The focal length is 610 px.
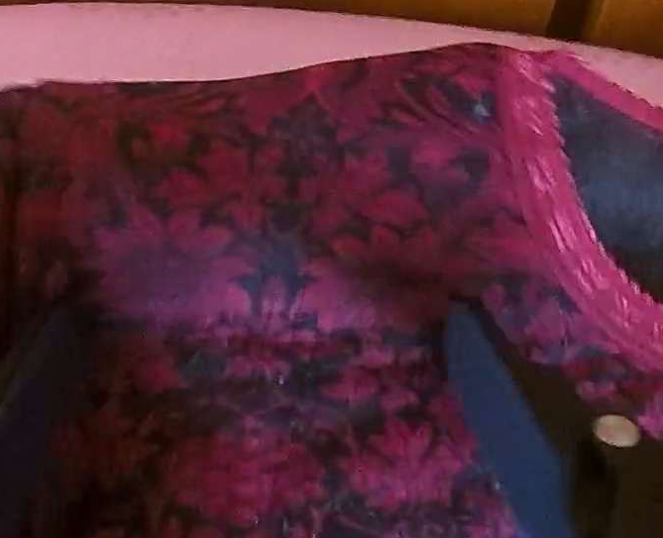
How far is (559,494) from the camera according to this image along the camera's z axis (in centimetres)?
7.6

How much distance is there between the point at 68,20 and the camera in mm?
210

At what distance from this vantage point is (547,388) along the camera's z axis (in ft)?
0.312

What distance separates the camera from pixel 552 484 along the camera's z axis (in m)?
0.079

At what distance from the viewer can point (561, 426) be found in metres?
0.086

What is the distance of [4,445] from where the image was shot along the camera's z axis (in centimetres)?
7.9

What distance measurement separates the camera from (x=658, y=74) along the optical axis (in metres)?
0.191
